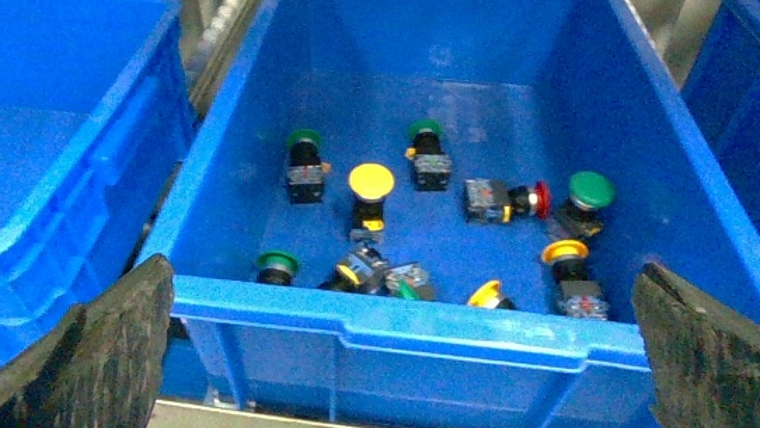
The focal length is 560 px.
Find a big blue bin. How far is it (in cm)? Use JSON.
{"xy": [525, 54], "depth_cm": 72.1}
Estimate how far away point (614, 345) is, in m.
0.284
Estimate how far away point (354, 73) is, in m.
0.760
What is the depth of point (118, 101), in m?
0.421
